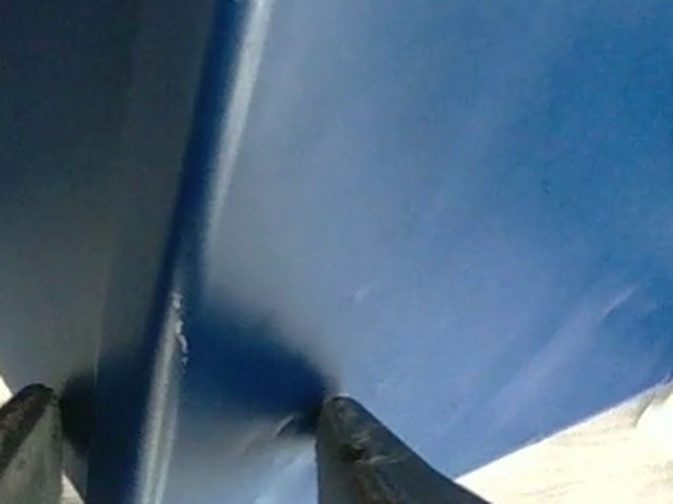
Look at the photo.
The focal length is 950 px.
range to the surface at column 64, row 220 ... 12.3 cm.
range to the surface at column 312, row 448 ... 14.9 cm.
range to the surface at column 371, row 93 ... 10.6 cm.
range to the surface at column 393, row 487 ... 9.9 cm.
range to the surface at column 222, row 66 ... 9.1 cm.
range to the surface at column 84, row 62 ... 11.0 cm.
the surface at column 485, row 299 z-depth ... 15.5 cm.
